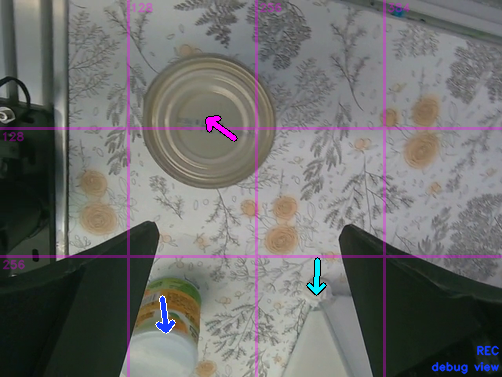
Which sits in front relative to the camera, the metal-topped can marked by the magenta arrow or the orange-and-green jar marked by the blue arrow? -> metal-topped can
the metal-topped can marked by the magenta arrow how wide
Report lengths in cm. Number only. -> 8.2
